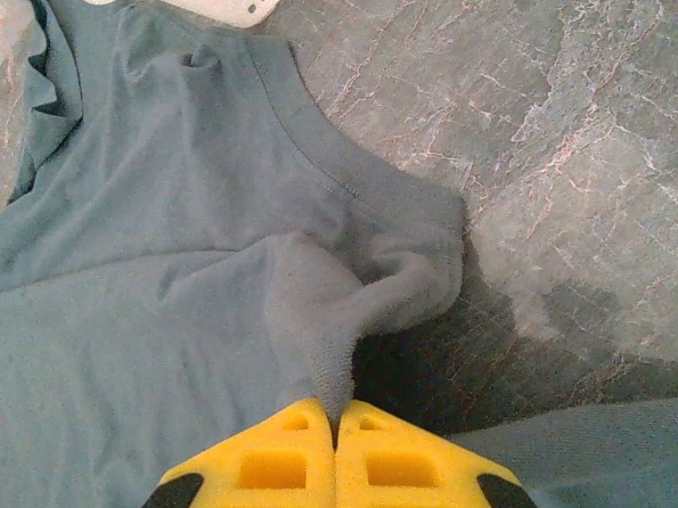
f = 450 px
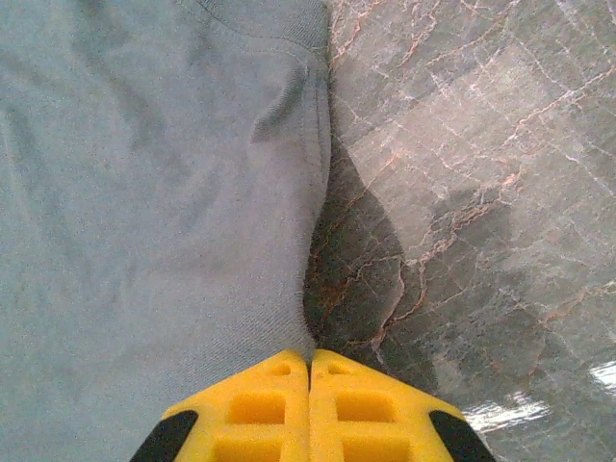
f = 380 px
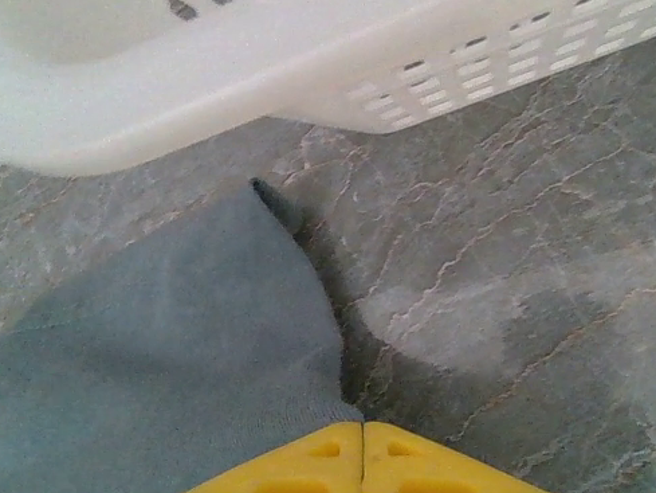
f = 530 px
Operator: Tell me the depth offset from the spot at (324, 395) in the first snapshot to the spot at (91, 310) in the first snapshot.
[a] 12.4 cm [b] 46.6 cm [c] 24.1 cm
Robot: c
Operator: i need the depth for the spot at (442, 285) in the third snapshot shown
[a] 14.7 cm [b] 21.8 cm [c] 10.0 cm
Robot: a
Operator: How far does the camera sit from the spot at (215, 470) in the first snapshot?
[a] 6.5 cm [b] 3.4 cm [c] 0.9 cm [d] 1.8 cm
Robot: a
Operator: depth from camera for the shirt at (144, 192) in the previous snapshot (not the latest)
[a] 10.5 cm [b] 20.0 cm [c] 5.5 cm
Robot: b
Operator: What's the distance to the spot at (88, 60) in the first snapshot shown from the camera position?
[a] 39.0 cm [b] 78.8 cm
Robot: a
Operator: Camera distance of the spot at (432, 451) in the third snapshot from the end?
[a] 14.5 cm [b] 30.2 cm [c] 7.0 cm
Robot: c
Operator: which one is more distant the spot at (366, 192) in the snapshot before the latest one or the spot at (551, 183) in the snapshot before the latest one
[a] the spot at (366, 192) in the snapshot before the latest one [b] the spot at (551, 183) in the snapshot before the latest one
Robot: a
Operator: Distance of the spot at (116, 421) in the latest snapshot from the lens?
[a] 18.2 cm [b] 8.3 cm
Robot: a
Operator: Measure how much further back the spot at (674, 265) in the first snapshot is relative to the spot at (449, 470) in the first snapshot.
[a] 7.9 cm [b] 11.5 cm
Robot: b
